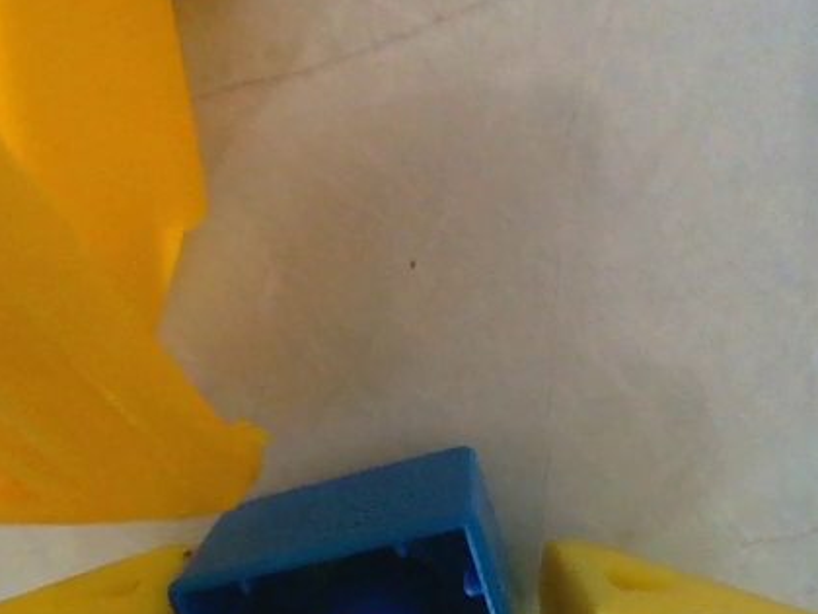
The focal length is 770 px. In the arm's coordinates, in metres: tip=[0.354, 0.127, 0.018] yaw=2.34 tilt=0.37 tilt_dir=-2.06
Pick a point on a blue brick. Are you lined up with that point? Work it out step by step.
Blue brick: at (341, 605)
Going straight down, the gripper lands at: (373, 583)
Offset right in the picture ≈ -0.002 m
Offset up in the picture ≈ 0.004 m
Picture right, in the arm's axes = (cos(yaw), sin(yaw)) = (cos(2.34), sin(2.34)) = (-0.696, 0.718)
Picture up, in the arm's axes = (-sin(yaw), cos(yaw)) = (-0.718, -0.696)
Move = offset right · picture right + offset up · picture up = -0.002 · (-0.696, 0.718) + 0.004 · (-0.718, -0.696) = (-0.001, -0.004) m
Target = tip + move = (0.354, 0.127) + (-0.001, -0.004) = (0.353, 0.123) m
Distance to move = √((-0.001)² + (-0.004)²) = 0.004 m
Lined up (within 0.02 m)? 0.004 < 0.02, so yes
